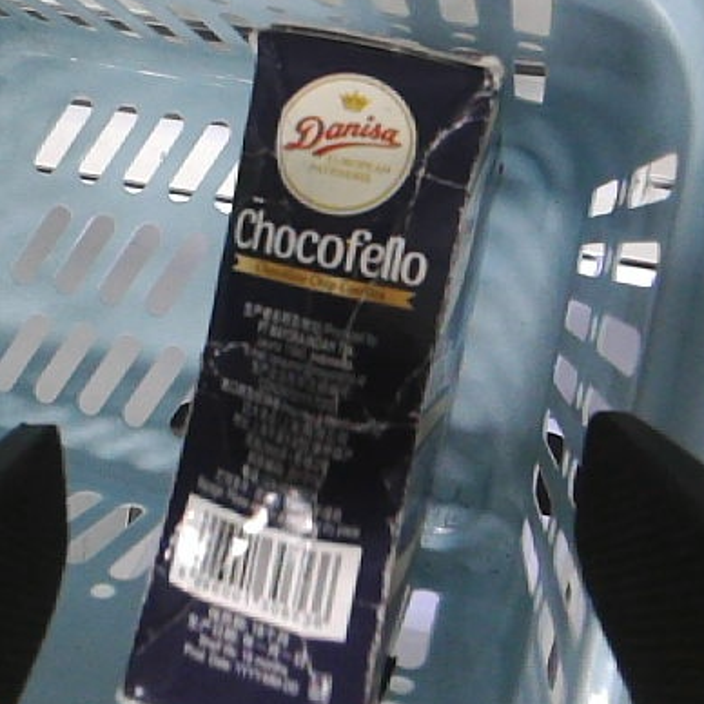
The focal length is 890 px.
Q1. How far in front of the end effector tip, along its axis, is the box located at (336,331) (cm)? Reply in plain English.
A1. Roughly 2.7 centimetres.

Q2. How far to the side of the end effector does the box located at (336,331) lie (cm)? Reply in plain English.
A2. Something like 0.3 centimetres to the right.

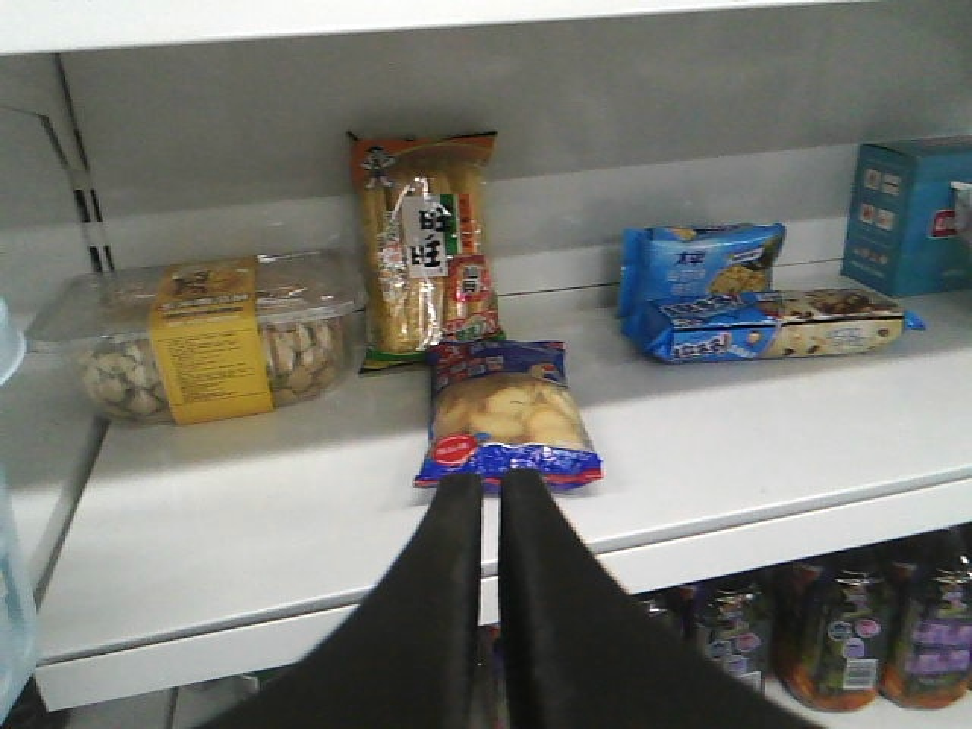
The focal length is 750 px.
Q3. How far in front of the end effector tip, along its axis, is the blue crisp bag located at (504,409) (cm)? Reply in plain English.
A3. Roughly 36.0 centimetres.

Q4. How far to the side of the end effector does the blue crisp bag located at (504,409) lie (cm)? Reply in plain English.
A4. Something like 1.7 centimetres to the right.

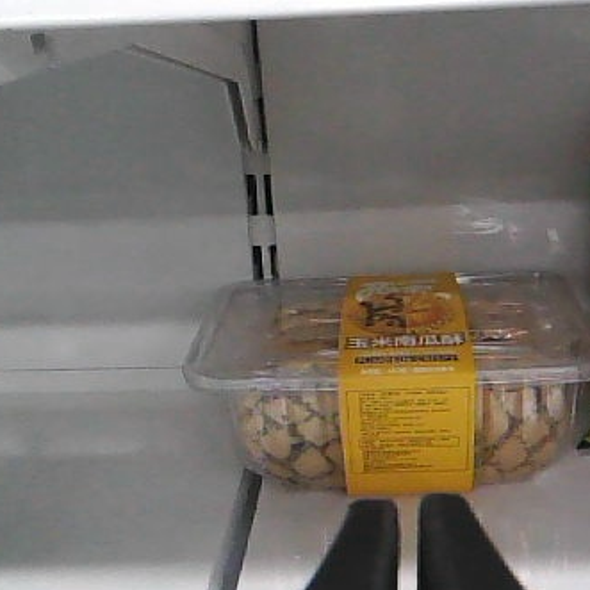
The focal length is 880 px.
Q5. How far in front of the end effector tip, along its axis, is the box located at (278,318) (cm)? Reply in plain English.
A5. Roughly 40.5 centimetres.

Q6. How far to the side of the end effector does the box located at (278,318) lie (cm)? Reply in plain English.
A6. Something like 7.1 centimetres to the left.

